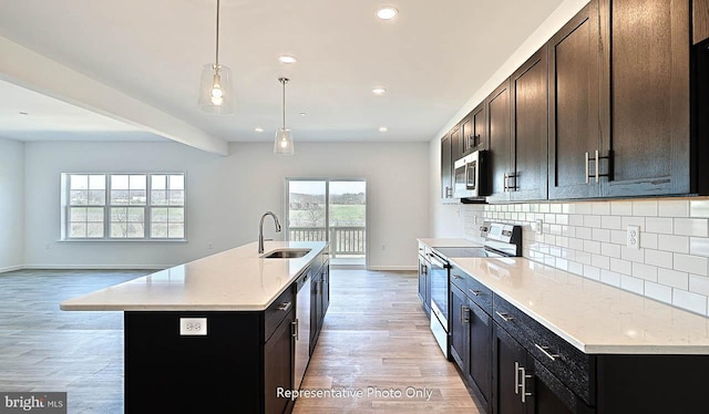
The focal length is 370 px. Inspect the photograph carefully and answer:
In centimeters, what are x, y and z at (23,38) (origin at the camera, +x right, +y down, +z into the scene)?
(-253, -129, 279)

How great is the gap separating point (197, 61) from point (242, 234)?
4.74 m

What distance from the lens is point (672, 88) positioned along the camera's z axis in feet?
3.75

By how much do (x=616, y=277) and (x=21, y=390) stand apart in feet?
12.8

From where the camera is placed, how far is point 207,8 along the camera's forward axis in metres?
2.34

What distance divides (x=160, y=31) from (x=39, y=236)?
7335 millimetres

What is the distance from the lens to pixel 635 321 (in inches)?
52.5

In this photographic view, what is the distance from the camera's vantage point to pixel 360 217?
297 inches

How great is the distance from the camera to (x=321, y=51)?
9.86 feet

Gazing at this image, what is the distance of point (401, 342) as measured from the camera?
3502 mm

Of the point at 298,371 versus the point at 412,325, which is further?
the point at 412,325

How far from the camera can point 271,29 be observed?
8.58ft

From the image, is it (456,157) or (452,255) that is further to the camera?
(456,157)

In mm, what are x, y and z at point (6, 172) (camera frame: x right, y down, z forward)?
(-6851, -686, 7195)

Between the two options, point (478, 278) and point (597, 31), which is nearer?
point (597, 31)

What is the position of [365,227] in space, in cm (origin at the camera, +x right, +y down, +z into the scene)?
(22, 42, 750)

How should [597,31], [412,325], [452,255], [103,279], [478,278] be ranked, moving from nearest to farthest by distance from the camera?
1. [597,31]
2. [478,278]
3. [452,255]
4. [412,325]
5. [103,279]

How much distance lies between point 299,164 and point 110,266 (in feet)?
14.6

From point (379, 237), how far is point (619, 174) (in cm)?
614

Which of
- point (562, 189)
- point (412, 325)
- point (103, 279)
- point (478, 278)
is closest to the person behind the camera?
point (562, 189)

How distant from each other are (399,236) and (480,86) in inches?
159

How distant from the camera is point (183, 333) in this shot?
1639mm

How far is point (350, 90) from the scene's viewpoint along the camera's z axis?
4.04 m
